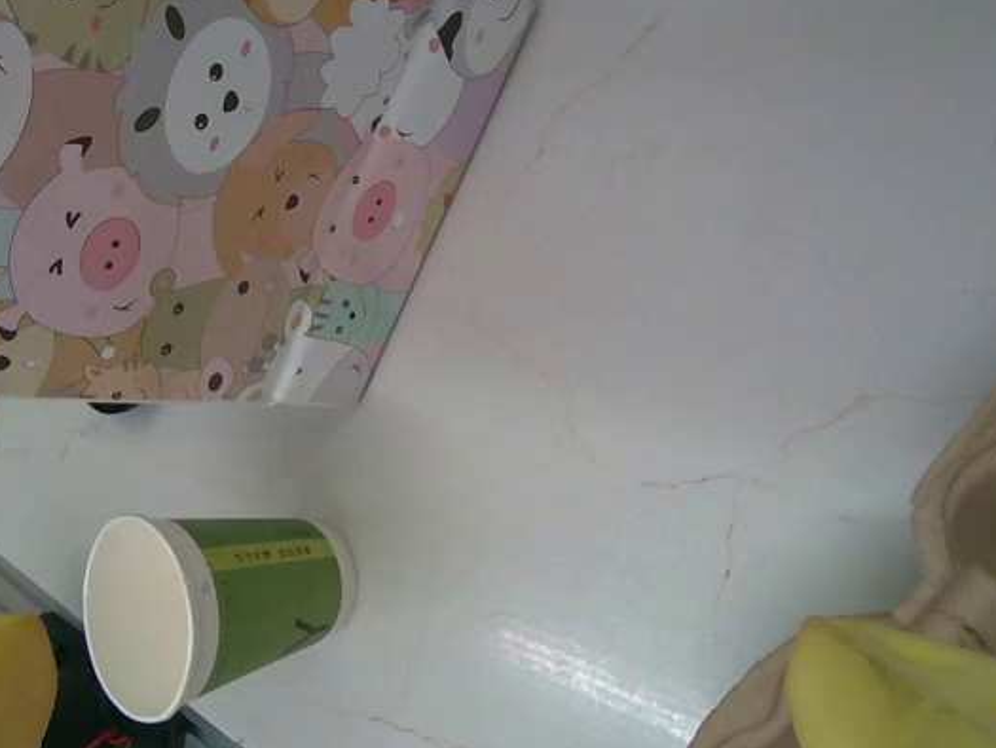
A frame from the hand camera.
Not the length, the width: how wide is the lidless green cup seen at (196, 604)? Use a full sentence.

Edge to edge, the lidless green cup seen at (196, 604) spans 7.1 cm.

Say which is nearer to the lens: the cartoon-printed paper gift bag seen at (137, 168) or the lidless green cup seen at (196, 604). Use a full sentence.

Of the cartoon-printed paper gift bag seen at (137, 168) and the lidless green cup seen at (196, 604), nearest the camera position is the cartoon-printed paper gift bag.

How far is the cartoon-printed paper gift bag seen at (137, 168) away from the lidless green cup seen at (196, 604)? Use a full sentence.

The distance separating the cartoon-printed paper gift bag seen at (137, 168) and the lidless green cup seen at (196, 604) is roughly 16.8 cm.

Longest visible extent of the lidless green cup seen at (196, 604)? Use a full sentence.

The length of the lidless green cup seen at (196, 604) is about 12.4 cm.

